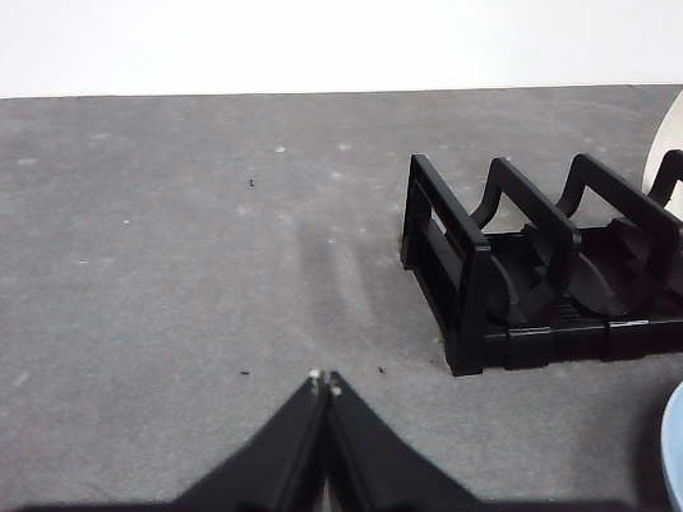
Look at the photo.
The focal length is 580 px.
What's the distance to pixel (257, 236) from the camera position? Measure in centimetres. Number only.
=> 43.6
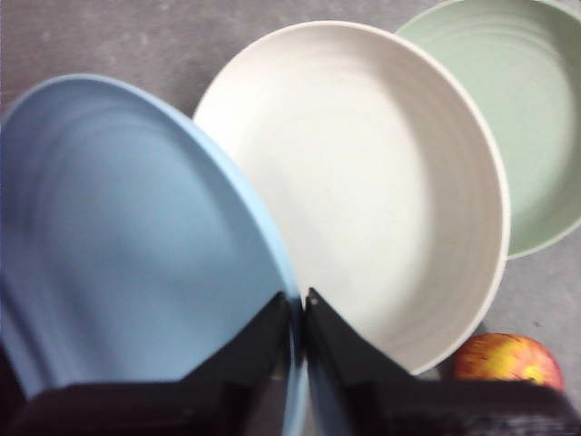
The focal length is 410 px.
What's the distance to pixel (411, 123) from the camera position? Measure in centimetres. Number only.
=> 21.3
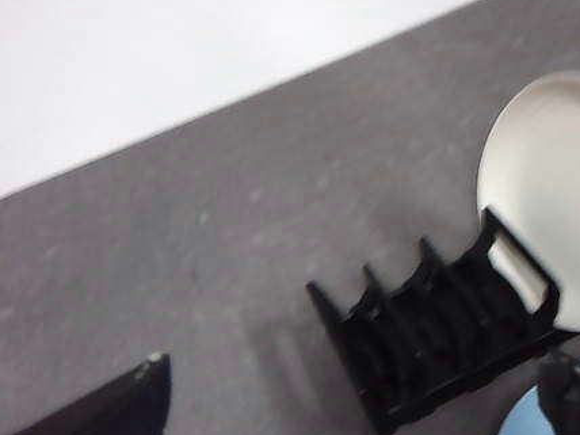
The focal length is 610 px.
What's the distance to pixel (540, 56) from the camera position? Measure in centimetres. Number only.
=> 76.2
